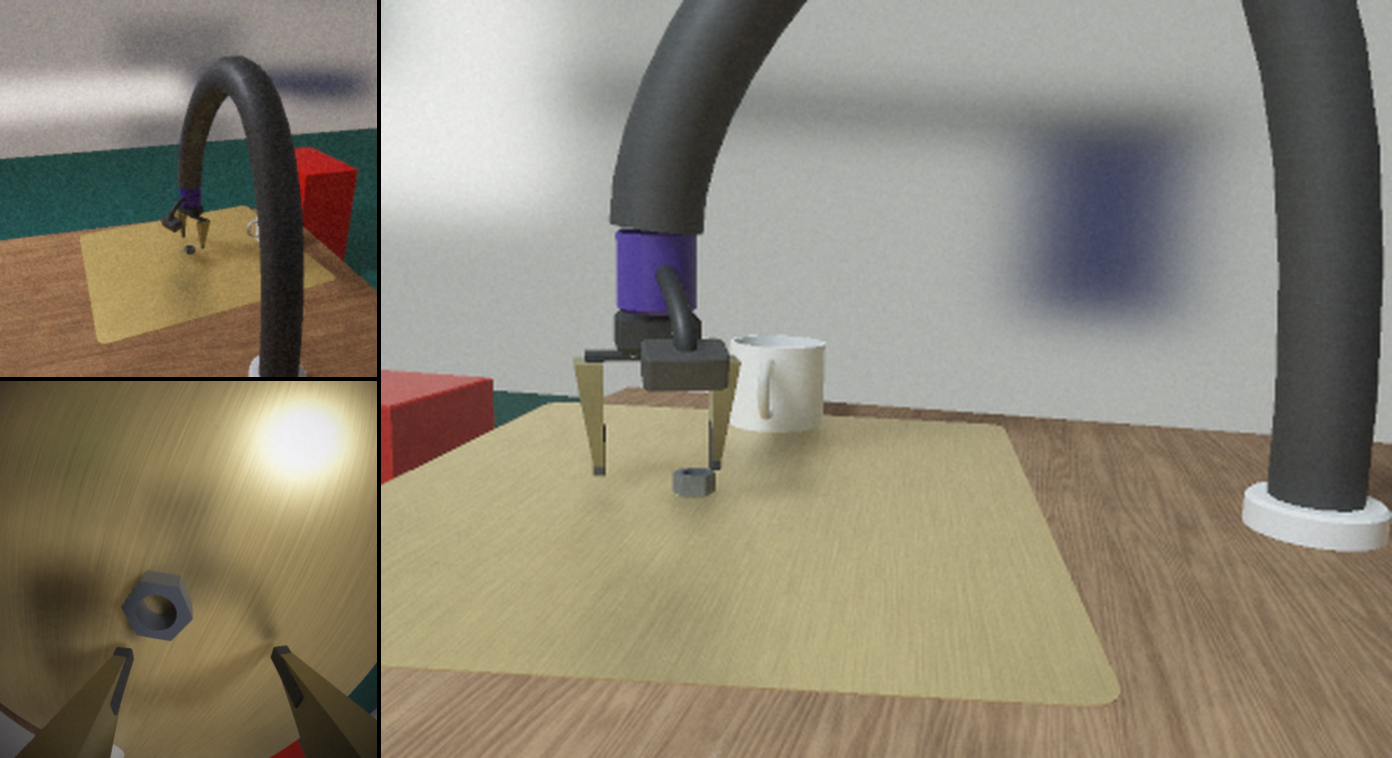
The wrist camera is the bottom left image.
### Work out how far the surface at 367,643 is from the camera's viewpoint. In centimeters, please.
10 cm

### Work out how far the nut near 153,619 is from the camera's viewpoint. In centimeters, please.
9 cm

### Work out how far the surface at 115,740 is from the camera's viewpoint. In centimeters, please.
14 cm

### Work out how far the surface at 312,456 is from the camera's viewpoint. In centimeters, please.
7 cm

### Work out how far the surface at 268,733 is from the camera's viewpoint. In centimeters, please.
14 cm

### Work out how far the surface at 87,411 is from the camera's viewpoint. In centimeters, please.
6 cm

